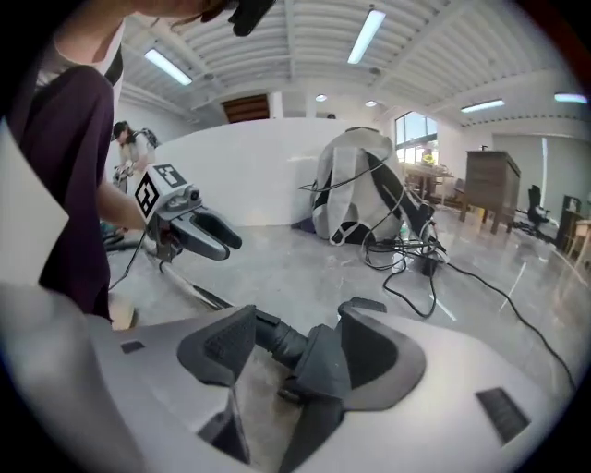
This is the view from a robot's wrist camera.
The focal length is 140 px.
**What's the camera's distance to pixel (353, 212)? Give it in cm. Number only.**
46.3

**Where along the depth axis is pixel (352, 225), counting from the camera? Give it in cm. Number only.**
48.6

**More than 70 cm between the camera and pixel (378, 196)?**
no

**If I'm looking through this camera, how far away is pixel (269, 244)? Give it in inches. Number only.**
20.9

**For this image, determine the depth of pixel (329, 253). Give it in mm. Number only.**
451

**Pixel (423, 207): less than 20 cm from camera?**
no

